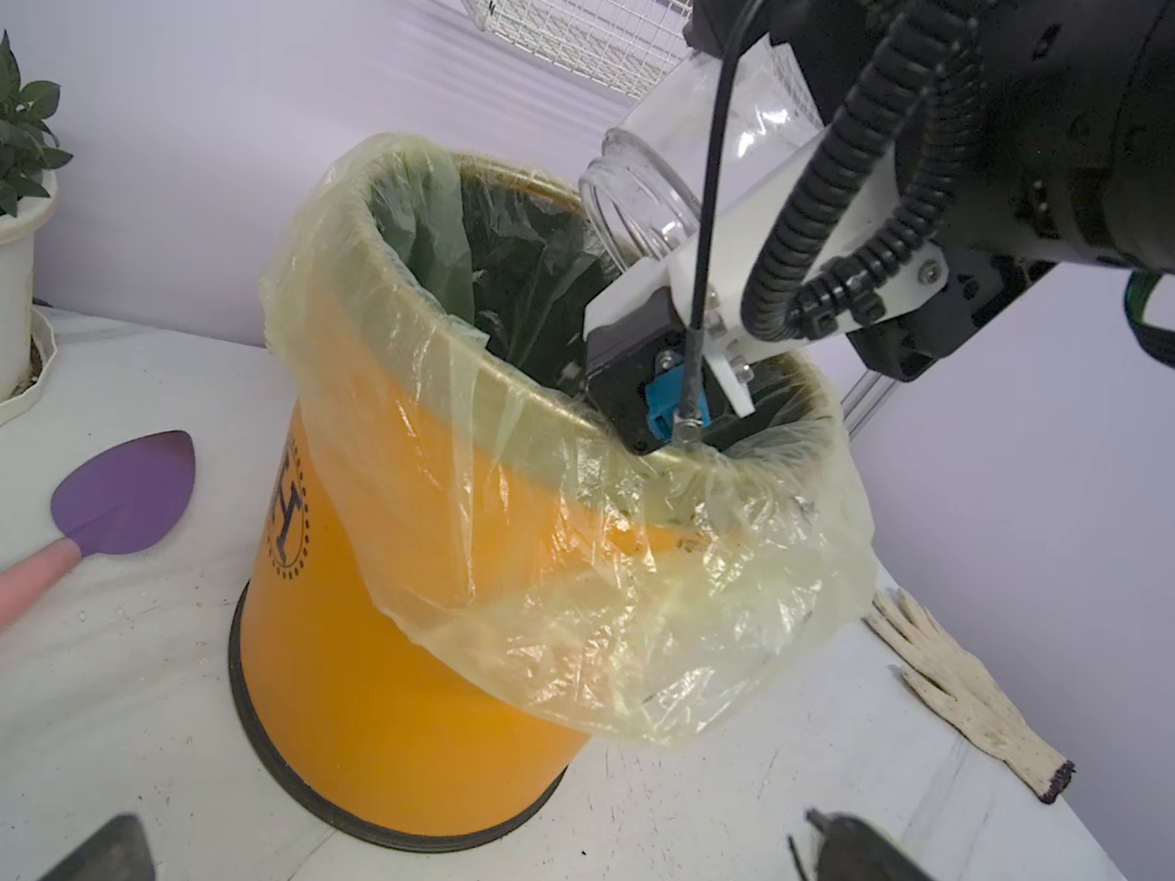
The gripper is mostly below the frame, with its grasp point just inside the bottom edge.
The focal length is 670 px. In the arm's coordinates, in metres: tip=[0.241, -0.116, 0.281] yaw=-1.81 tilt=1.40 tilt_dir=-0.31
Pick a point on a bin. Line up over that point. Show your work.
Bin: pixel (383, 675)
Going straight down, the gripper lands: below the image
Offset right in the image ~ 0.008 m
Offset up in the image ~ 0.129 m
Image right, in the arm's axes = (cos(yaw), sin(yaw)) = (cos(-1.81), sin(-1.81)) = (-0.237, -0.972)
Image up, in the arm's axes = (-sin(yaw), cos(yaw)) = (0.972, -0.237)
Move = offset right * image right + offset up * image up = 0.008 * (-0.237, -0.972) + 0.129 * (0.972, -0.237) = (0.123, -0.038) m
Target = tip + move = (0.241, -0.116) + (0.123, -0.038) = (0.364, -0.154) m
Distance to move = sqrt(0.123**2 + (-0.038)**2) = 0.129 m
Lined up already (within 0.02 m)? 0.129 >= 0.02, so no
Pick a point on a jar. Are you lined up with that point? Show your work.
Jar: pixel (668, 173)
Going straight down, the gripper lands: below the image
Offset right in the image ~ 0.028 m
Offset up in the image ~ 0.153 m
Image right, in the arm's axes = (cos(yaw), sin(yaw)) = (cos(-1.81), sin(-1.81)) = (-0.237, -0.972)
Image up, in the arm's axes = (-sin(yaw), cos(yaw)) = (0.972, -0.237)
Move = offset right * image right + offset up * image up = 0.028 * (-0.237, -0.972) + 0.153 * (0.972, -0.237) = (0.142, -0.063) m
Target = tip + move = (0.241, -0.116) + (0.142, -0.063) = (0.383, -0.179) m
Distance to move = sqrt(0.142**2 + (-0.063)**2) = 0.155 m
Lined up (within 0.02 m)? 0.155 >= 0.02, so no
